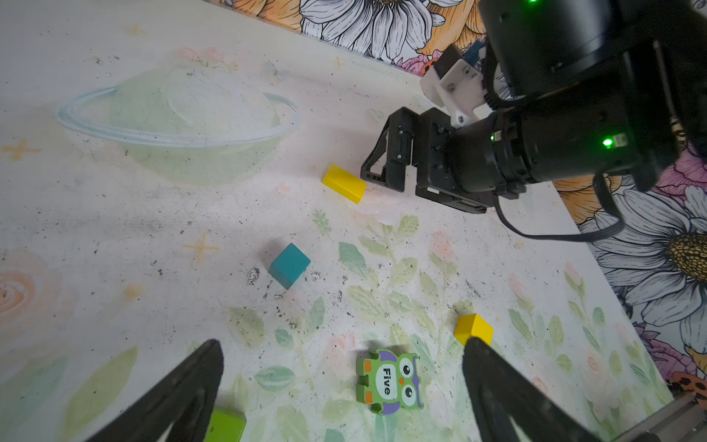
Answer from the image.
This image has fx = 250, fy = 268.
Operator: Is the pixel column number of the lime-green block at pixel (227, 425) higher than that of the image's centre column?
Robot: No
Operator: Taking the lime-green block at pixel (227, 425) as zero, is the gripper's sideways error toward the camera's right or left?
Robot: Right
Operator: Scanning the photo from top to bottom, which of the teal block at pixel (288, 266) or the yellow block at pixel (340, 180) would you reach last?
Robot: The teal block
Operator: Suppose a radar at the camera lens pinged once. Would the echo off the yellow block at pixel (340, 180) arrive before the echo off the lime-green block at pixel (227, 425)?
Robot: No
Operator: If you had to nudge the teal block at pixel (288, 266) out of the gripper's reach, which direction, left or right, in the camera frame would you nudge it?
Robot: Left
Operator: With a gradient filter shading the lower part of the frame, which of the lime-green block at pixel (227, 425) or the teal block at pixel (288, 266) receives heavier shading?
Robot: The lime-green block
